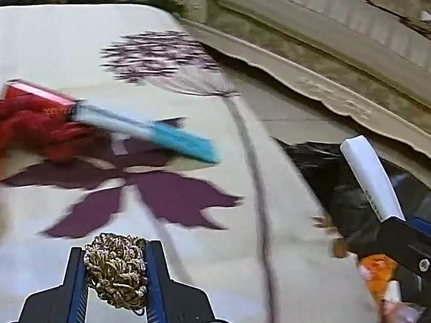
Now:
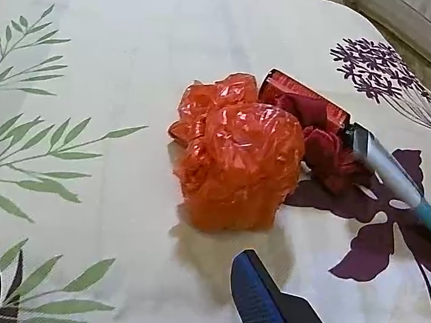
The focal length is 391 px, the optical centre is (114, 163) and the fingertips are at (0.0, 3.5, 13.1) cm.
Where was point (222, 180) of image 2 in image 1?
out of view
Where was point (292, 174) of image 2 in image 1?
out of view
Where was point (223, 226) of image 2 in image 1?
out of view
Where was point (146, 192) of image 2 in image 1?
out of view
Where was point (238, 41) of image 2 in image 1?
[15, 61]
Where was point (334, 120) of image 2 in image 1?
[57, 109]
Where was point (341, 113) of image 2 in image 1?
[69, 101]
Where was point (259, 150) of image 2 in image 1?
out of view
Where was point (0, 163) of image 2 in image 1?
out of view
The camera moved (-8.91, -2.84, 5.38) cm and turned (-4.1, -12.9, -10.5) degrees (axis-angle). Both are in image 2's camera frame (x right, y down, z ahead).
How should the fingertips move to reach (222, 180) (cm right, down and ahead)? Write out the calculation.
Match in image 1: out of view, so can't triangulate
Estimated depth ≈ 13.5 cm
Right of the camera = (x - centre x) × depth / focal length = (222 - 114) × 13.5 / 391 = 3.7 cm
Down from the camera = (y - centre y) × depth / focal length = (180 - 163) × 13.5 / 391 = 0.6 cm
From the fingertips = (right, down, depth) - fingertips = (3.7, 0.6, 13.5) - (0.0, 3.5, 13.1) = (3.7, -2.9, 0.4) cm
Between the fingers? no
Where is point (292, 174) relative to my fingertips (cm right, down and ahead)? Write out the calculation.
Match in image 1: out of view, so can't triangulate
Estimated depth ≈ 13.6 cm
Right of the camera ≈ 6.7 cm
Down from the camera ≈ 0.4 cm
From the fingertips = (right, down, depth) - fingertips = (6.7, 0.4, 13.6) - (0.0, 3.5, 13.1) = (6.7, -3.1, 0.5) cm
Between the fingers? no
